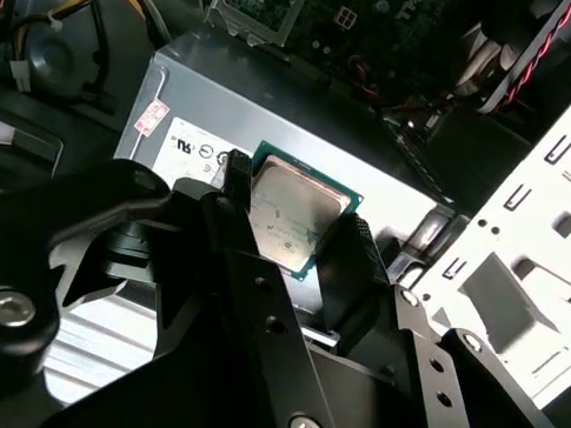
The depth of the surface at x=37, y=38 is three hundred five millimetres.
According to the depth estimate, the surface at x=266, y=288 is ninety millimetres from the camera.
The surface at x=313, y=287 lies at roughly two hundred seventeen millimetres from the camera.
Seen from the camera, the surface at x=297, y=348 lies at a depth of seventy-seven millimetres.
